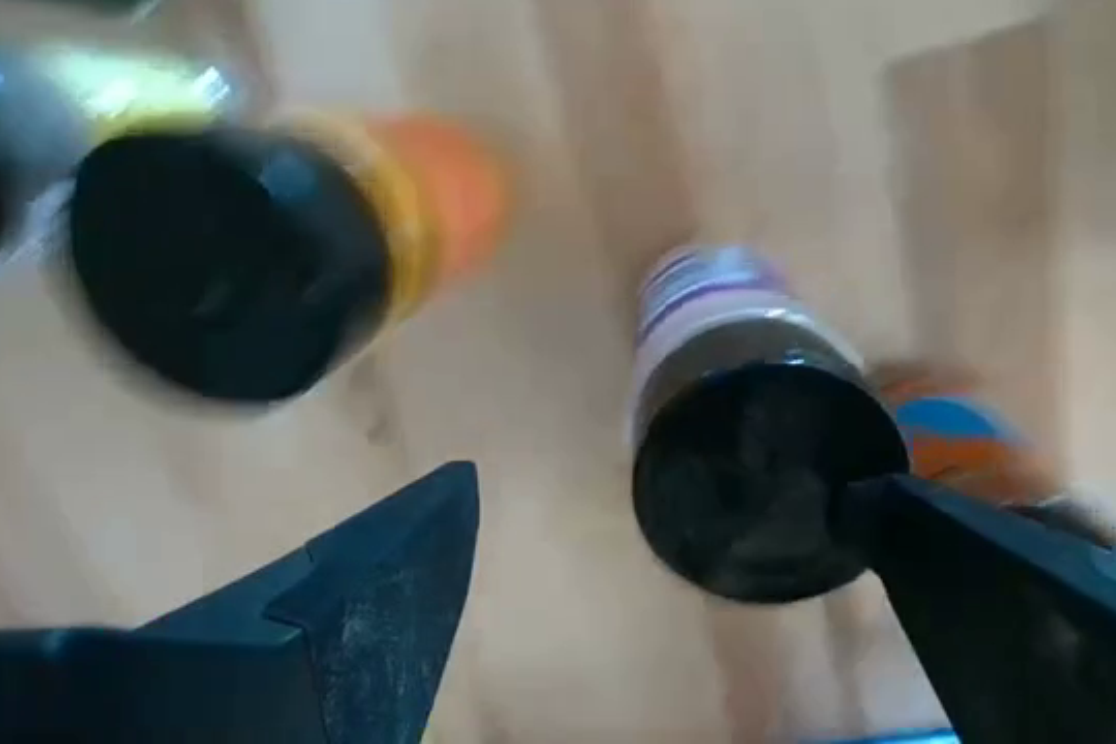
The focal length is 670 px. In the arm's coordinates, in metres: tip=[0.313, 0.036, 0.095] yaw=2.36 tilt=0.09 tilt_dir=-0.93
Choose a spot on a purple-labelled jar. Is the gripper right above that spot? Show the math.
Purple-labelled jar: at (745, 447)
Where the gripper would land: (672, 486)
Offset right in the picture ≈ 0.011 m
Offset up in the picture ≈ 0.007 m
Picture right, in the arm's axes = (cos(yaw), sin(yaw)) = (cos(2.36), sin(2.36)) = (-0.710, 0.704)
Picture up, in the arm's axes = (-sin(yaw), cos(yaw)) = (-0.704, -0.710)
Move = offset right * picture right + offset up * picture up = 0.011 * (-0.710, 0.704) + 0.007 * (-0.704, -0.710) = (-0.013, 0.003) m
New position = tip + move = (0.313, 0.036) + (-0.013, 0.003) = (0.300, 0.039) m
Distance to move = sqrt((-0.013)^2 + 0.003^2) = 0.013 m
Lined up (within 0.02 m)? 0.013 < 0.02, so yes
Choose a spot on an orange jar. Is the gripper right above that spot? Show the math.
Orange jar: at (246, 238)
Where the gripper would land: (672, 486)
Offset right in the picture ≈ -0.060 m
Offset up in the picture ≈ 0.041 m
Picture right, in the arm's axes = (cos(yaw), sin(yaw)) = (cos(2.36), sin(2.36)) = (-0.710, 0.704)
Picture up, in the arm's axes = (-sin(yaw), cos(yaw)) = (-0.704, -0.710)
Move = offset right * picture right + offset up * picture up = -0.060 * (-0.710, 0.704) + 0.041 * (-0.704, -0.710) = (0.014, -0.071) m
New position = tip + move = (0.313, 0.036) + (0.014, -0.071) = (0.327, -0.035) m
Distance to move = sqrt(0.014^2 + (-0.071)^2) = 0.072 m
Lined up (within 0.02 m)? 0.072 >= 0.02, so no
